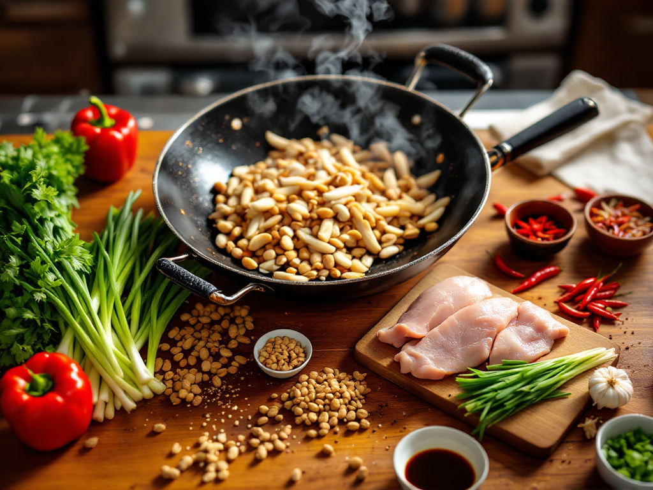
From the camera's point of view, is the wok at (349, 119) more than 2100 mm away? Reply YES or NO.
NO
the raw chicken breast at (458, 339) further than 2000 mm from cam
Reply YES or NO.
NO
Identify the one closer to the camera: the surface at (625, 328) or the surface at (220, 138).
The surface at (625, 328)
